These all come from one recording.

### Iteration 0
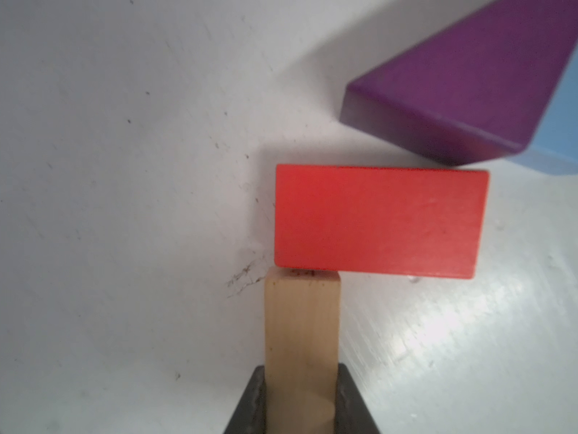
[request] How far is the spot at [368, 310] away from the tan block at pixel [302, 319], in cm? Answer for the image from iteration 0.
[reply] 2.8 centimetres

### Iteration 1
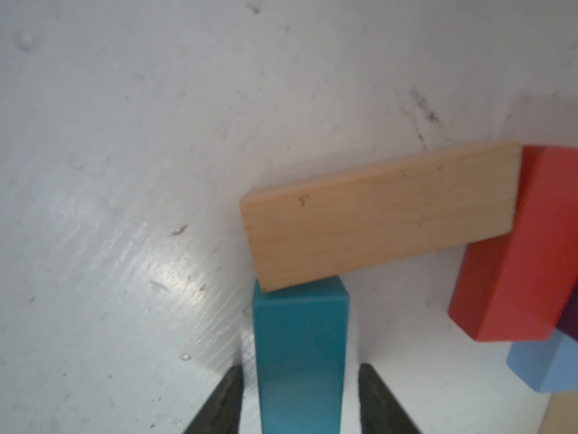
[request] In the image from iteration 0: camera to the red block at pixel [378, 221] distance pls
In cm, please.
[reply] 6.9 centimetres

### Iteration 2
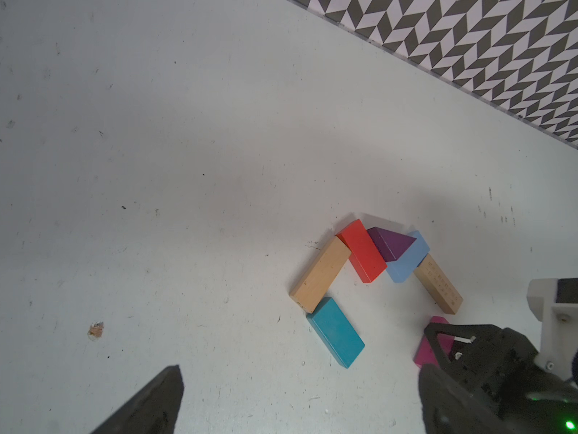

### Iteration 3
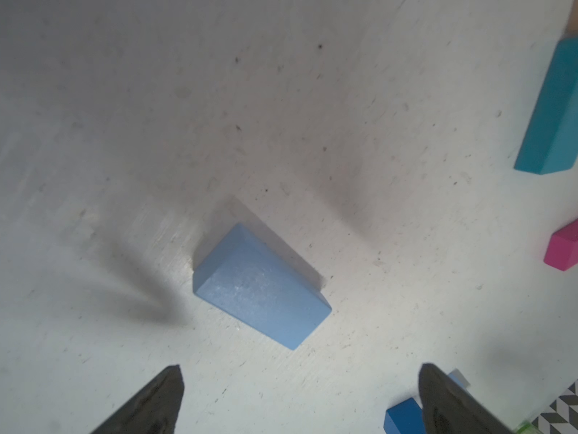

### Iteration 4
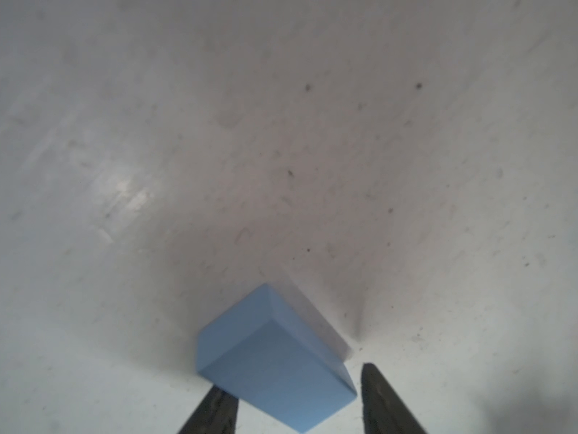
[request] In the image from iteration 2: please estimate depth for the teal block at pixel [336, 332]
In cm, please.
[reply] 23.4 centimetres

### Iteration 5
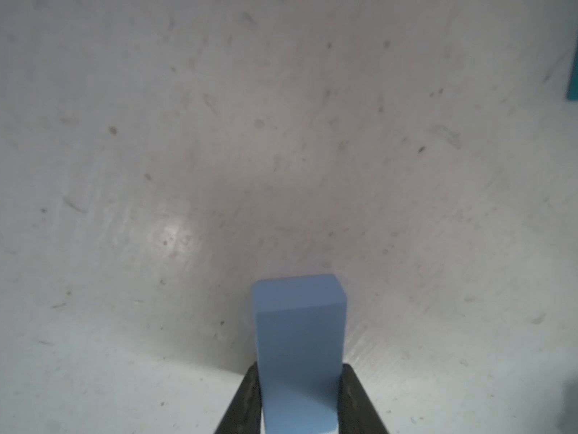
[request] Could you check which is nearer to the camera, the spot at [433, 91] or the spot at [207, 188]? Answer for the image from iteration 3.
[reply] the spot at [207, 188]
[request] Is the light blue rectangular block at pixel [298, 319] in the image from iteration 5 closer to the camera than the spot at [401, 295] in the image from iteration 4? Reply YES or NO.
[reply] YES
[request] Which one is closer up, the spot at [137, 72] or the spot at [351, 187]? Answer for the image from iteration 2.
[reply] the spot at [137, 72]
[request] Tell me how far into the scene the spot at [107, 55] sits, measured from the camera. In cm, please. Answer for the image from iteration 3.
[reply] 6.8 centimetres
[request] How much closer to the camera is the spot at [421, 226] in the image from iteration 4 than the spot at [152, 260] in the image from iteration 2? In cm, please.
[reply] 11.1 centimetres
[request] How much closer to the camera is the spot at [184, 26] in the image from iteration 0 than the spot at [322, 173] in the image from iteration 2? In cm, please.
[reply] 21.0 centimetres
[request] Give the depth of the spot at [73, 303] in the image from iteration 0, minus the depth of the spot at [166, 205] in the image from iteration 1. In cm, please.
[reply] 2.7 centimetres
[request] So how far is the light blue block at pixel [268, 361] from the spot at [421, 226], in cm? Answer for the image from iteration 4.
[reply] 6.7 centimetres
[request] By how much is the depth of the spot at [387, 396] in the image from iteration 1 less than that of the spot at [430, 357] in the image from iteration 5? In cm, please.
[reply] 3.8 centimetres
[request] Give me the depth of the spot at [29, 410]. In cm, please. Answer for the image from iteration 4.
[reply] 7.4 centimetres
